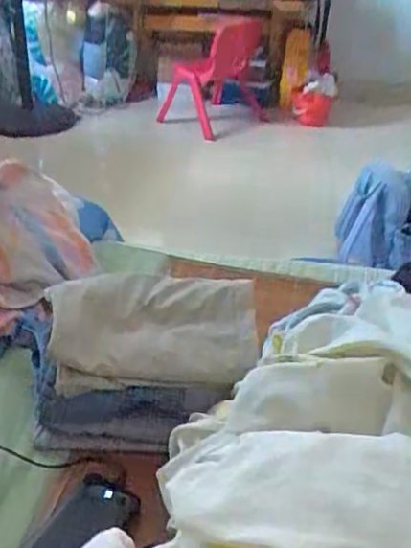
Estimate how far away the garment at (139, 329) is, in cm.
78.1
